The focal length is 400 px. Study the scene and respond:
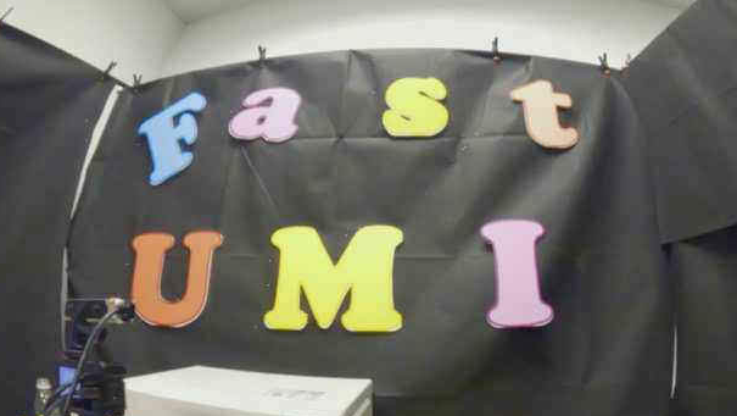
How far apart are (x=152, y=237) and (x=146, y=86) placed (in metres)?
0.804

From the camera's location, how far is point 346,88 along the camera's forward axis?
1.215 metres

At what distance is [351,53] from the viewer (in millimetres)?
1279

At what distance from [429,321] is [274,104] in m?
0.908

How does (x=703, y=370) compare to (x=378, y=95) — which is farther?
(x=378, y=95)

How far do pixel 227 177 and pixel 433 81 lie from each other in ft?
2.346

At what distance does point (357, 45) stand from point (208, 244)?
3.190 ft

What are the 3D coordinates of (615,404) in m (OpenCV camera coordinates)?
(0.632, 0.530, 0.708)

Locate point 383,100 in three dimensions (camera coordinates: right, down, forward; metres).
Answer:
(0.040, -0.387, 1.180)

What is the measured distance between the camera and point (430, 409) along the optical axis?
0.788m

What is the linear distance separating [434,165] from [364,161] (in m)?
0.196

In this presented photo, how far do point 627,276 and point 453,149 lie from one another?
0.623 meters

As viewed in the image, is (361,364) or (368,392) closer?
(368,392)

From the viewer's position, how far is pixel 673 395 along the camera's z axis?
65.1cm

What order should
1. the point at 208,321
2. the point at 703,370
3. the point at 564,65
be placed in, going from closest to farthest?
the point at 703,370 < the point at 208,321 < the point at 564,65

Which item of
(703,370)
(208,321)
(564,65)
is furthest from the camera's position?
(564,65)

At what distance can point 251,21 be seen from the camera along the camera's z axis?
85.58 inches

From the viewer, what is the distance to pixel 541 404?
75.5 cm

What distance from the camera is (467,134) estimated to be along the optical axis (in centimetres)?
109.3

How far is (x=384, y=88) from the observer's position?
1198mm

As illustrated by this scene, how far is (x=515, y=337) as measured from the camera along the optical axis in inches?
32.75

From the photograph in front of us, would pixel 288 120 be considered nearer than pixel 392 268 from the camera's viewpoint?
No

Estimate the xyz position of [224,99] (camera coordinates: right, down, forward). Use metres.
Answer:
(-0.498, -0.451, 1.254)
